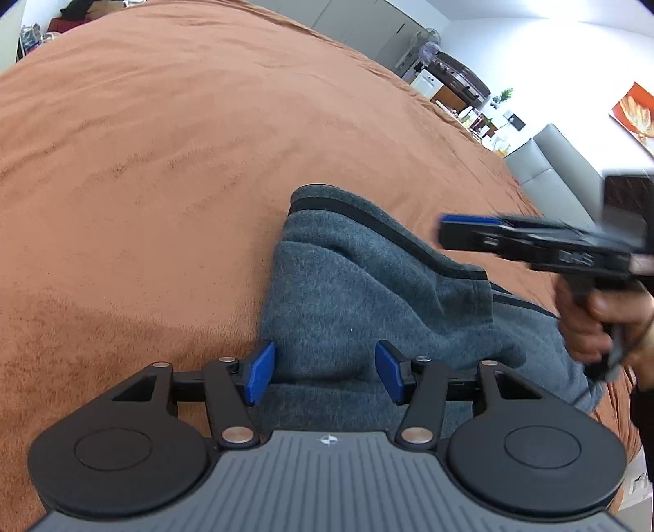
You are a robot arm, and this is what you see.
Compute the depth of the surface at 459,27 in camera coordinates. [feet]
7.2 feet
distance camera the surface at 522,175
[feet]
4.6 feet
How far is the surface at 431,111 from me, looking through this camera in feet?
3.6 feet
Which one is closer to the lens, the surface at 489,71 or the surface at 373,44, in this image?
The surface at 489,71
How far would I have to move to get from the surface at 316,19 to the surface at 489,71 in a straight line in feet?
5.5 feet
What depth does the camera see the surface at 316,19 at in feet?
7.3 feet
How far back from the lens is the surface at 526,99 in feet?
5.2 feet
